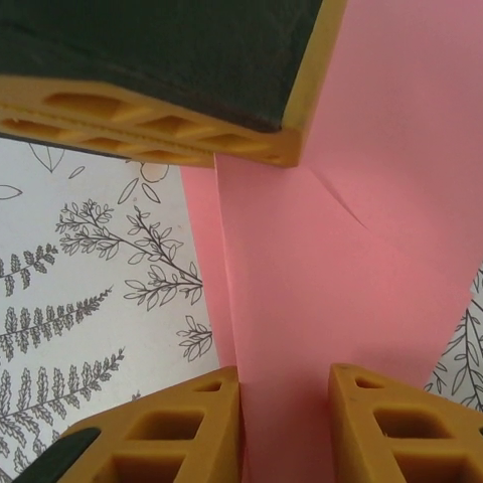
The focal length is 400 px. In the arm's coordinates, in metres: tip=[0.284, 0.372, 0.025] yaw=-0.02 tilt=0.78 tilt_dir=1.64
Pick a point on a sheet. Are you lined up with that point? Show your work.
Sheet: at (395, 201)
Going straight down, the gripper lands at: (289, 384)
Gap right in the image ≈ 0.029 m
Gap up in the image ≈ 0.047 m
Image right, in the arm's axes = (cos(yaw), sin(yaw)) = (cos(-0.02), sin(-0.02)) = (1.000, -0.020)
Image up, in the arm's axes = (-sin(yaw), cos(yaw)) = (0.020, 1.000)
Move = gap right × image right + gap up × image up = 0.029 × (1.000, -0.020) + 0.047 × (0.020, 1.000) = (0.030, 0.046) m
Goal = tip + move = (0.284, 0.372) + (0.030, 0.046) = (0.314, 0.418) m
Distance to move = √(0.030² + 0.046²) = 0.055 m
Lined up (within 0.02 m)? 0.055 ≥ 0.02, so no
